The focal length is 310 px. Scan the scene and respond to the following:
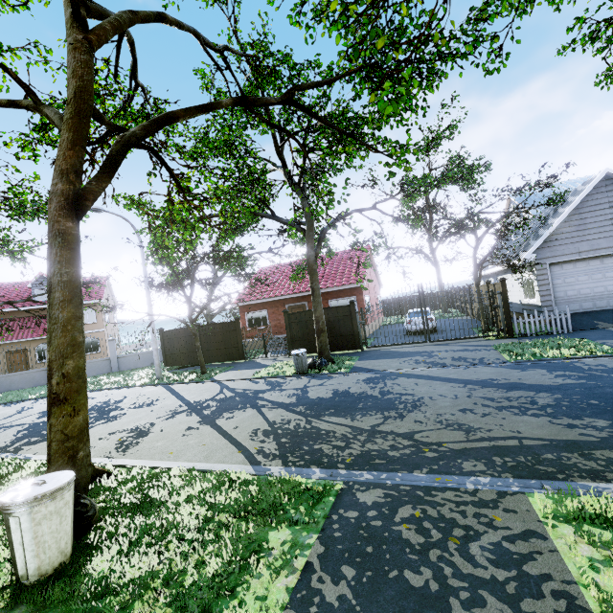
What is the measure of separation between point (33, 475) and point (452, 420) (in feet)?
28.0

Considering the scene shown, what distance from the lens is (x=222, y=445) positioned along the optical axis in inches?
257

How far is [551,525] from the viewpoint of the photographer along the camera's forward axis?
3137mm

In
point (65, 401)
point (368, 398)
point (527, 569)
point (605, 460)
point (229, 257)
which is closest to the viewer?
point (527, 569)

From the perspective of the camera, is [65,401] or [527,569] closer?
[527,569]

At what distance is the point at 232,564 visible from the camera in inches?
123

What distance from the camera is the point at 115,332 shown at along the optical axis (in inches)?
1471

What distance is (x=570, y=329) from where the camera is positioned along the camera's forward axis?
41.8ft

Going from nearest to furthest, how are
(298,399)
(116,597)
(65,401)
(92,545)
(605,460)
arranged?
(116,597) → (92,545) → (605,460) → (65,401) → (298,399)

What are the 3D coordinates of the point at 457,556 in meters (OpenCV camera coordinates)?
(1.44, 2.38, 2.92)

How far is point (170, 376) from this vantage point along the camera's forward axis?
54.5 feet

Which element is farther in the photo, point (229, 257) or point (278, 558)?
point (229, 257)

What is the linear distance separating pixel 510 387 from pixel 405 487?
4973mm

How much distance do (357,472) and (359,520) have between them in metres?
1.18

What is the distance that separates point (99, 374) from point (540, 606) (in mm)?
25602

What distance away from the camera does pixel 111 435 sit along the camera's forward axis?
8.29 m

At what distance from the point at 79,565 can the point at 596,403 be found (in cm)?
863

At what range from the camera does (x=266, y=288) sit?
80.3 ft

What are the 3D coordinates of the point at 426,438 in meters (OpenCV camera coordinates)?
(2.18, 2.39, 5.55)

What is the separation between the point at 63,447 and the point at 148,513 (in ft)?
6.55

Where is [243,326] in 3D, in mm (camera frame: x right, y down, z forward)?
(-4580, 1433, 22375)

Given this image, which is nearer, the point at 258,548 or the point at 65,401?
the point at 258,548

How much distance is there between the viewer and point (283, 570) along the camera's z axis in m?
3.04
